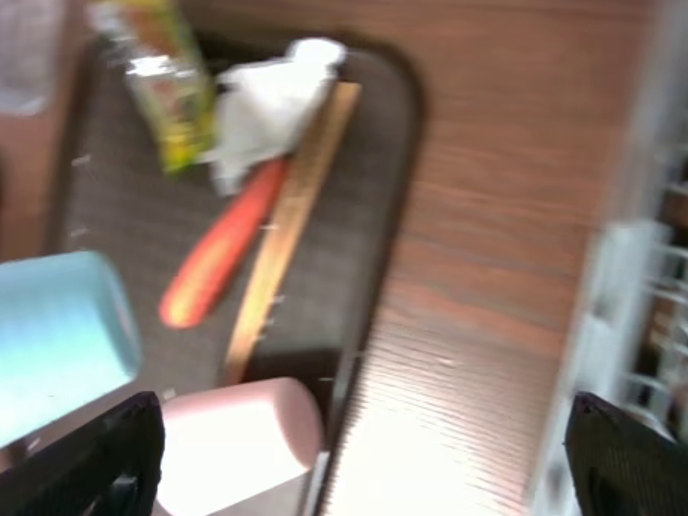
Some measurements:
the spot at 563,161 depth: 27 centimeters
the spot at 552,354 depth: 27 centimeters
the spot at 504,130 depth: 28 centimeters
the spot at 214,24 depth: 36 centimeters
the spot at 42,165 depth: 44 centimeters
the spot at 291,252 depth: 33 centimeters
